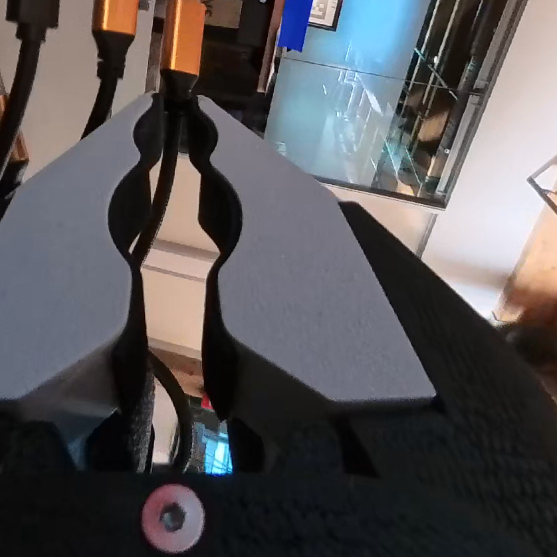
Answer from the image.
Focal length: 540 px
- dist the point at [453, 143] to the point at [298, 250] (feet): 14.8
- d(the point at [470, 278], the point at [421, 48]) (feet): 6.4
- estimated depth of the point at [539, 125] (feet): 13.3
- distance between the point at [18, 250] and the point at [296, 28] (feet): 6.8
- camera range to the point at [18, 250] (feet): 0.3
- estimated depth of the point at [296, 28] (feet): 6.3
